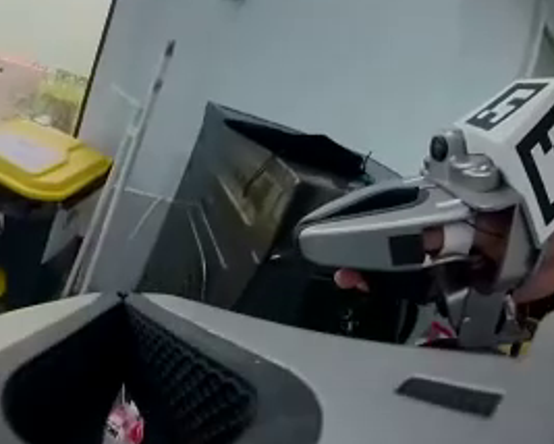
Q: Which is the far one, the spot at pixel (140, 28) or the spot at pixel (283, 106)?
A: The spot at pixel (283, 106)
